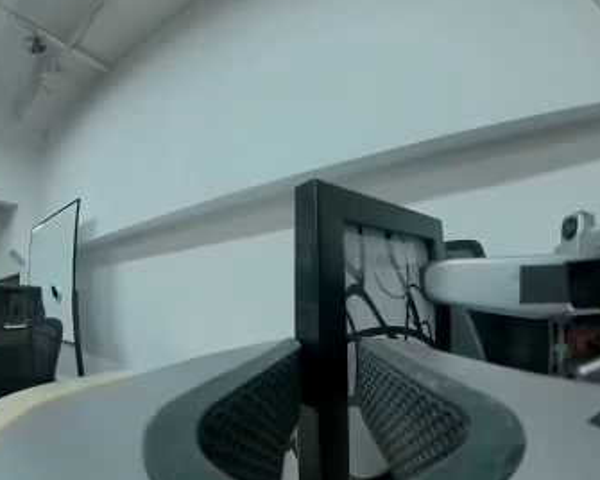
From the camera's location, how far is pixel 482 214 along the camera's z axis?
81.0cm

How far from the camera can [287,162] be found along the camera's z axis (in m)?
1.00

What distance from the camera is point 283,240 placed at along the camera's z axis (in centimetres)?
114.1

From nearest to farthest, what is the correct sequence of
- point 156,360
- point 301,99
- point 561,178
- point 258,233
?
point 561,178
point 301,99
point 258,233
point 156,360

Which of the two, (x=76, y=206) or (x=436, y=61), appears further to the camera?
(x=76, y=206)

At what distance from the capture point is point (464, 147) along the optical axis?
0.83 metres

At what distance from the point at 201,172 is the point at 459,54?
119.3 centimetres

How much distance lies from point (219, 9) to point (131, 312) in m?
2.07

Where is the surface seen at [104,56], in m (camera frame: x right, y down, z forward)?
(-1.815, -1.608, 1.862)

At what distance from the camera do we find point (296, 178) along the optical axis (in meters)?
1.02

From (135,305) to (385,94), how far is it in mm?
1781

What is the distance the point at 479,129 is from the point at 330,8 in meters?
0.94

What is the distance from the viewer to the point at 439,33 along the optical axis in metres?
0.79

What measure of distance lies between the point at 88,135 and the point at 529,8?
10.166 feet

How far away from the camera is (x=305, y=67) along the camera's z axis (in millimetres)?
1038

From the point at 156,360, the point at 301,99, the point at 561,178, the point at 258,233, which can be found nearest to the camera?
the point at 561,178

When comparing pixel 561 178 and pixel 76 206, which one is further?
pixel 76 206

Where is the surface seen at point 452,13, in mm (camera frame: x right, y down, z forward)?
(606, -912, 774)

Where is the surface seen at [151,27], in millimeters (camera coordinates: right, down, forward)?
(-1288, -1733, 1734)

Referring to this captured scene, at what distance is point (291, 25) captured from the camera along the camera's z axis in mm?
1118

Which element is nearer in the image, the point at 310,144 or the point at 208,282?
the point at 310,144

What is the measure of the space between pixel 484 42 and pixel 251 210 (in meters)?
1.20

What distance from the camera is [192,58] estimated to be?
1436 mm
